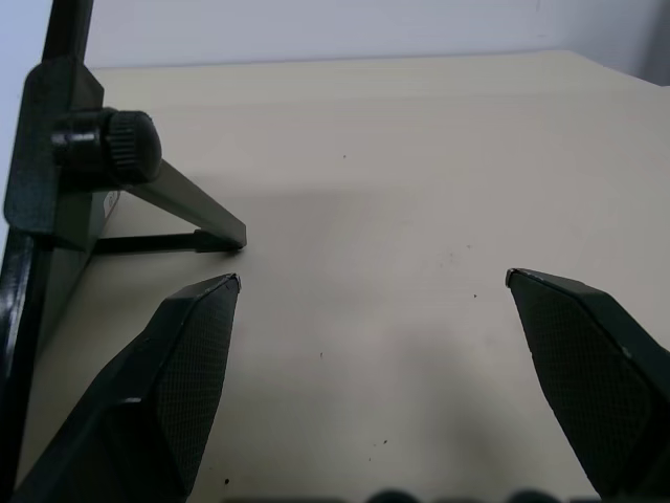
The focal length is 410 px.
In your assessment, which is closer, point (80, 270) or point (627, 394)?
point (627, 394)

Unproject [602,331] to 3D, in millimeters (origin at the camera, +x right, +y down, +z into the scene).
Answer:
(45, 13, 68)

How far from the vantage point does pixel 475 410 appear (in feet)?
0.373

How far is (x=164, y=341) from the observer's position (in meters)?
0.067

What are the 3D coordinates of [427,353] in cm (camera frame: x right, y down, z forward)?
(3.1, 3.3, 13.2)

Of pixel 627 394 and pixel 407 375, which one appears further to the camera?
pixel 407 375

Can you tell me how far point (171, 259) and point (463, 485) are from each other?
14.7cm

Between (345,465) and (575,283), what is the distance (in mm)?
72

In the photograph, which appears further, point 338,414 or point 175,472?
point 338,414

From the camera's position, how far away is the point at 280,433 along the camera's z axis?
113 mm

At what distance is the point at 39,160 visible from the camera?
0.076 metres

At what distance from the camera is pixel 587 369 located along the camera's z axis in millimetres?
72

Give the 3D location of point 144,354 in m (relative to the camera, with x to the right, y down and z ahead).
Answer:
(-0.029, 0.016, 0.065)

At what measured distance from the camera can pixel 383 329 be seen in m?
0.143

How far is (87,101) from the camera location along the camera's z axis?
85mm

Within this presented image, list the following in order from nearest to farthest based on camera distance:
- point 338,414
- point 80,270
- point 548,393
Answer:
point 548,393 → point 338,414 → point 80,270

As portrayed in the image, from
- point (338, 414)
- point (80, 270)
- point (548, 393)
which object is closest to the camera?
point (548, 393)

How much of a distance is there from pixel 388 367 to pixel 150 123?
0.096 m

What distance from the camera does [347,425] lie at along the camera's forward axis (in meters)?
0.117

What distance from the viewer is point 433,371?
0.126m
